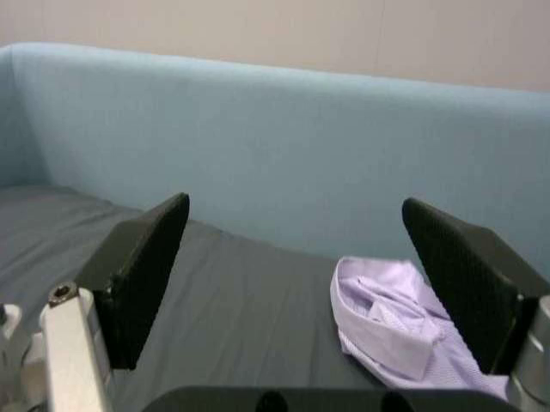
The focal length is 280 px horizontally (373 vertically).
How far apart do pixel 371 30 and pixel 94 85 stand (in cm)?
86.6

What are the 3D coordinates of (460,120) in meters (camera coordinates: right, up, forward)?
(0.442, 0.157, 0.655)

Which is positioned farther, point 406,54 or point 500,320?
point 406,54

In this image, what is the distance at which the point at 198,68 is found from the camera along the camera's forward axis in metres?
0.807

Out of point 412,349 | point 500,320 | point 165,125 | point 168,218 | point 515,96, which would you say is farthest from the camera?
point 165,125

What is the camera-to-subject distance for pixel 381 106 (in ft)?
2.269

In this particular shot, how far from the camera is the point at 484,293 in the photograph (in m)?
0.085

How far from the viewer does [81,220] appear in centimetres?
74.6

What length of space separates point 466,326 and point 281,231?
73.7 centimetres

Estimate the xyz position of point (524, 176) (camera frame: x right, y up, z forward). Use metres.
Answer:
(0.582, 0.057, 0.641)

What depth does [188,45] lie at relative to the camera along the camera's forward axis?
0.912 m

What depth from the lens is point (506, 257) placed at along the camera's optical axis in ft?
0.284

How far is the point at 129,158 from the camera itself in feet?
3.028

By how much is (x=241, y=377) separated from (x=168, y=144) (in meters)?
0.646

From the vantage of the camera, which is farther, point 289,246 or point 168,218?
point 289,246

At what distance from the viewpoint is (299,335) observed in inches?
18.77

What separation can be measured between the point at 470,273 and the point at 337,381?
1.195 ft

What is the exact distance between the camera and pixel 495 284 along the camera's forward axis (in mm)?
81

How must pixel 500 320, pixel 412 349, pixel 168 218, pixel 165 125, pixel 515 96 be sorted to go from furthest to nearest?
pixel 165 125 → pixel 515 96 → pixel 412 349 → pixel 168 218 → pixel 500 320

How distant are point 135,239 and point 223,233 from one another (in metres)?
0.725

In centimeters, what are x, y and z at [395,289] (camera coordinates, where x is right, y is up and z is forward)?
(22.8, -11.3, 51.8)

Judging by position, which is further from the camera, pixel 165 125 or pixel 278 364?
pixel 165 125

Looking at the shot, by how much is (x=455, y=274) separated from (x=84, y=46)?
1.186 meters
